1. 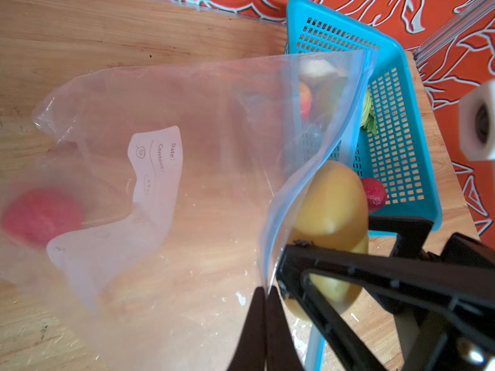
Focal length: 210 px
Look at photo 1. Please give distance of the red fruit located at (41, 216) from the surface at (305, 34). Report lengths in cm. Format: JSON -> {"value_cm": 46.4}
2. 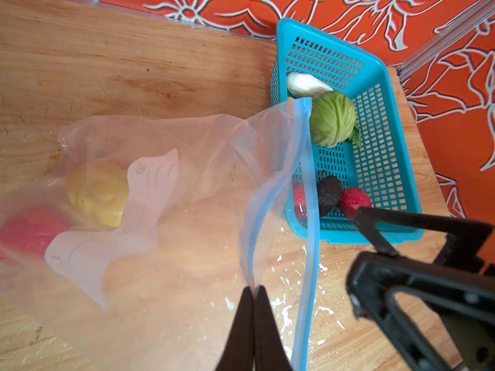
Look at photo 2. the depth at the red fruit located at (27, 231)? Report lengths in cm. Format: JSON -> {"value_cm": 25.4}
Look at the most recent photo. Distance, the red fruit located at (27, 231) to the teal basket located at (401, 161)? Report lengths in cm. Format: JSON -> {"value_cm": 56.5}
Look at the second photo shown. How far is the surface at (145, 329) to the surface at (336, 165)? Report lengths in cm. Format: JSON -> {"value_cm": 42.5}
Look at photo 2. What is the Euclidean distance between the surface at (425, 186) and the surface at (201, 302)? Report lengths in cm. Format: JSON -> {"value_cm": 61.0}
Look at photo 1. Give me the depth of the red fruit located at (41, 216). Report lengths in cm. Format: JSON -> {"value_cm": 26.1}
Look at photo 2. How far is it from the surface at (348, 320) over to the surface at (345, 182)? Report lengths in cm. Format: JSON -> {"value_cm": 24.4}
